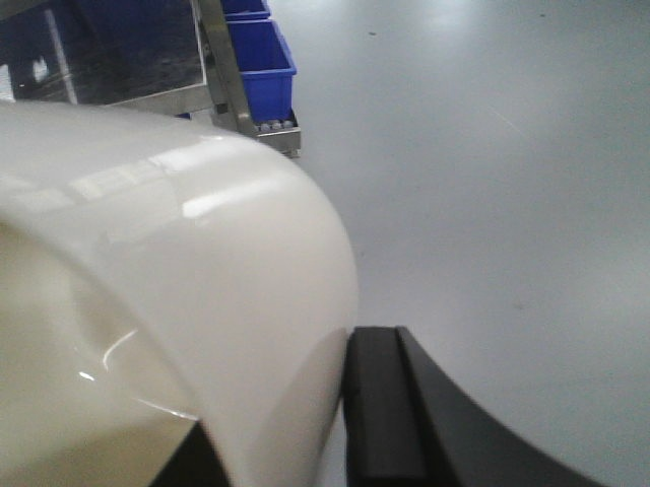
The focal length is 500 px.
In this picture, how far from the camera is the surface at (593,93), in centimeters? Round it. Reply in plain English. I'd say 197 centimeters.
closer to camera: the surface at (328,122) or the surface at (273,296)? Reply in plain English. The surface at (273,296), I think.
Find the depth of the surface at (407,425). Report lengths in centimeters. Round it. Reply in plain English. 8 centimeters, roughly.
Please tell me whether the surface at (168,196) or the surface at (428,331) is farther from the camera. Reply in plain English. I'd go with the surface at (428,331).
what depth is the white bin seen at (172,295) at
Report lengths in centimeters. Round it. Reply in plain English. I'd say 8 centimeters.
